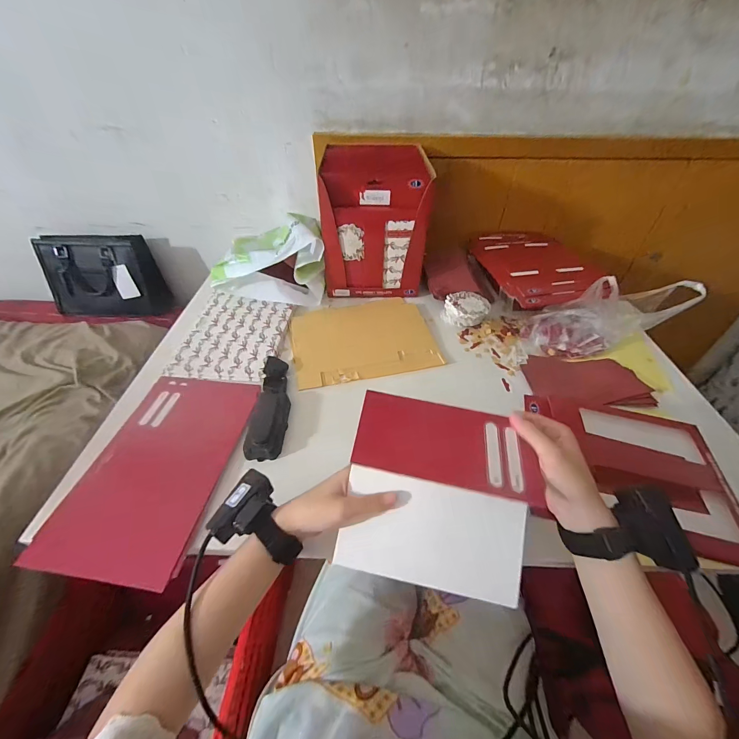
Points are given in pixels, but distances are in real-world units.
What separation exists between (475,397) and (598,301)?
259 mm

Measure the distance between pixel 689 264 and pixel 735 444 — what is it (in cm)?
92.9

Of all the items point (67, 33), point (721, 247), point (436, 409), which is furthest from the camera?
point (721, 247)

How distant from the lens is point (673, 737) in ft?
0.839

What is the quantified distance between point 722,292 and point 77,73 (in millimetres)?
1833

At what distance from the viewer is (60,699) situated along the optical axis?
55.1cm

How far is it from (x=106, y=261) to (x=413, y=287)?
2.586ft

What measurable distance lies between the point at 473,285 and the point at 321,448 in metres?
0.461

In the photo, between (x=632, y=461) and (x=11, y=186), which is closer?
(x=632, y=461)

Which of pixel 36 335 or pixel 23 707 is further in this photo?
pixel 36 335

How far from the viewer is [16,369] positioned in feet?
2.317

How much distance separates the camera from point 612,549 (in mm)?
287

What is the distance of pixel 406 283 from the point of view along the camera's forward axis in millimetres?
706

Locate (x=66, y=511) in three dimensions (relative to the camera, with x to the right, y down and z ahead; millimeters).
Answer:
(-366, 172, 397)

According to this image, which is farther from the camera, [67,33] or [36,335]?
[36,335]

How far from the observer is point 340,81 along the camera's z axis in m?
0.676

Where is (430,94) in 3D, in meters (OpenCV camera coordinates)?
(0.129, -0.582, 0.694)

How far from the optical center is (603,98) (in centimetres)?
71.2

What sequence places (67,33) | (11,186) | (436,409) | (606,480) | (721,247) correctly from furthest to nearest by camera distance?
(721,247) → (11,186) → (67,33) → (606,480) → (436,409)

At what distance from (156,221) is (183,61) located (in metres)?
0.362

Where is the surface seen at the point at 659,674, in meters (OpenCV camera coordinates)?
(0.238, 0.251, 0.270)

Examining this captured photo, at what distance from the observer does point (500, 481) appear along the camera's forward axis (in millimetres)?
293

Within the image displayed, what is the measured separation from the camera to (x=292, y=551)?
0.339 m
